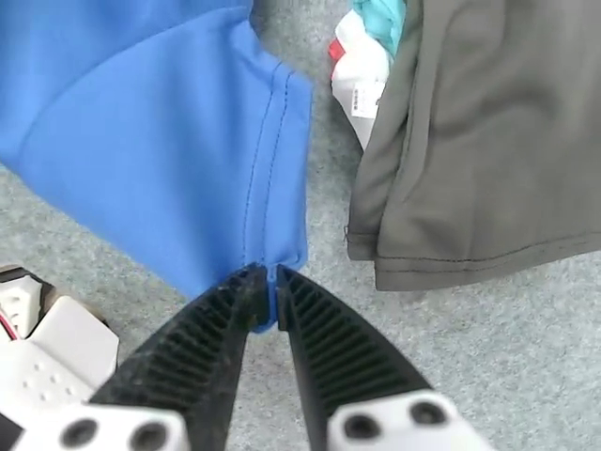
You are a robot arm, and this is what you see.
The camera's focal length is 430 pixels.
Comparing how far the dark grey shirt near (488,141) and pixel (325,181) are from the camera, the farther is pixel (325,181).
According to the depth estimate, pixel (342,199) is 25.2 cm from the camera.
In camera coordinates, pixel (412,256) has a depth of 19.0 cm.
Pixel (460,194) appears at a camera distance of 17.8 cm.
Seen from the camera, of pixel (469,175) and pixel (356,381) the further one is pixel (469,175).
